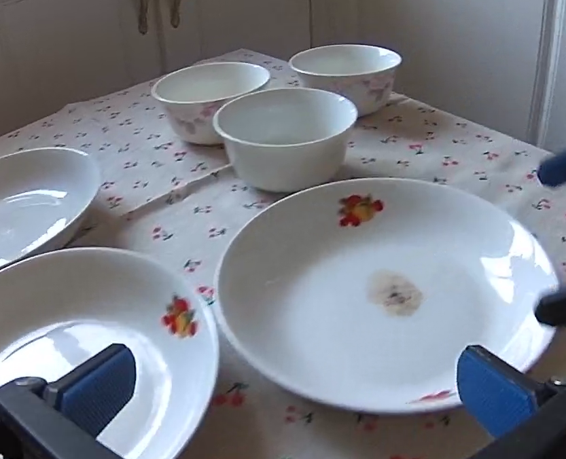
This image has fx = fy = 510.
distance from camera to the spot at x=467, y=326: 9.8 in.
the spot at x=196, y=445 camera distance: 8.3 in.
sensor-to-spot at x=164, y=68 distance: 35.3 in.
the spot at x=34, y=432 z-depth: 2.9 in.
